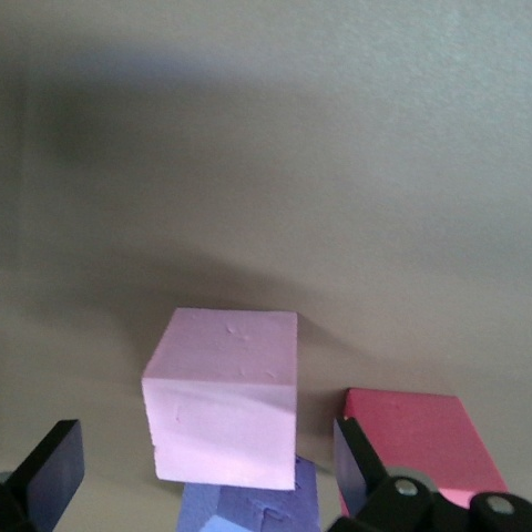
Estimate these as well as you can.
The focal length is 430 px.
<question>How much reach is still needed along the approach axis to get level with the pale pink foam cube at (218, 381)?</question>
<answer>0.9 centimetres from the fingertips.</answer>
